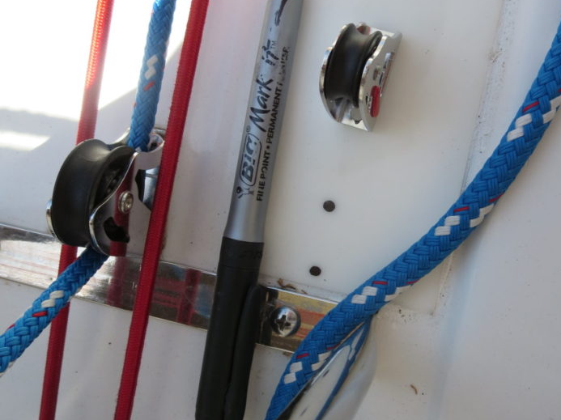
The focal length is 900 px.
Can you tell how far the black marker grip is from the camera, in cm? No need to be exact.
26 cm.

The permanent marker is how far from the camera, in cm? No need to be exact.
26 cm.

whether the black pulley sheave at (x=85, y=187) is farther from the viewer than pixel (x=61, y=15)
No.

